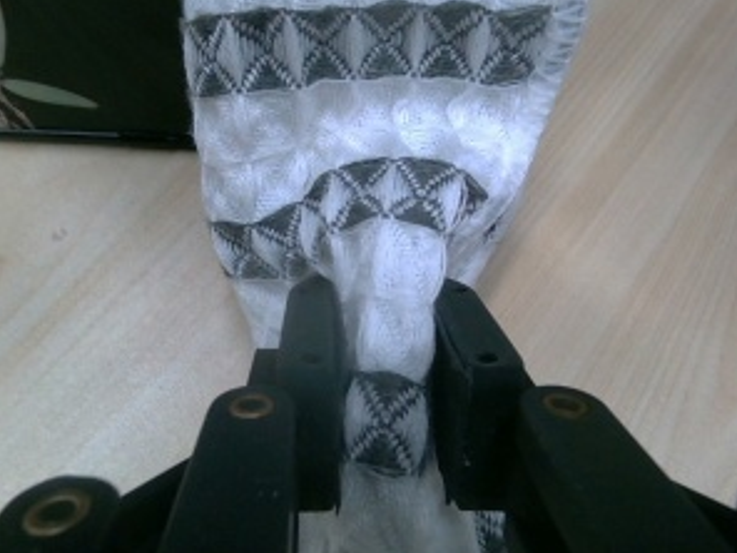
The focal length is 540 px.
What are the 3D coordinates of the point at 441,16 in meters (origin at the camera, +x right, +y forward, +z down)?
(0.011, 0.084, -0.040)

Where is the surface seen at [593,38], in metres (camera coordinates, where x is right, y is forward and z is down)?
(0.078, 0.196, -0.083)

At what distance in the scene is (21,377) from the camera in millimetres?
119

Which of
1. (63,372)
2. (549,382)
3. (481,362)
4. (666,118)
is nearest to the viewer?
(481,362)

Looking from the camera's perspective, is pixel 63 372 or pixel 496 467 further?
pixel 63 372

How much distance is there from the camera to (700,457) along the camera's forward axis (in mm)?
148

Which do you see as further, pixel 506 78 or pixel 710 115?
pixel 710 115

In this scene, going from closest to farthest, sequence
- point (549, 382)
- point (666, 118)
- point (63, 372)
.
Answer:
point (63, 372) → point (549, 382) → point (666, 118)

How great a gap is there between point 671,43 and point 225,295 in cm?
18.1

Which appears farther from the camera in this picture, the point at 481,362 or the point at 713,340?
the point at 713,340

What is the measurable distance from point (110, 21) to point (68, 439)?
0.091m

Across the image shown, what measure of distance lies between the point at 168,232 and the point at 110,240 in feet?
0.048

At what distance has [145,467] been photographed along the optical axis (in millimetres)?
119

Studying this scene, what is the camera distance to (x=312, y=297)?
8.2 centimetres

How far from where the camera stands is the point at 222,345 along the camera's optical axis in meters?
0.132

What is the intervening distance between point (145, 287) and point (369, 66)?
0.272 ft

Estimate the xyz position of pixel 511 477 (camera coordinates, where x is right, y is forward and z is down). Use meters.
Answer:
(0.019, 0.073, 0.027)

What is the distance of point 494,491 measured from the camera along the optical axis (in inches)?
2.97

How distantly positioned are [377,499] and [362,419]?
1.3 centimetres

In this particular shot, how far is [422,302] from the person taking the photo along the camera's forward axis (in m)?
0.077

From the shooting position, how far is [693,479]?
14.5cm

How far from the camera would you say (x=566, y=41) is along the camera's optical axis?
8.7 centimetres
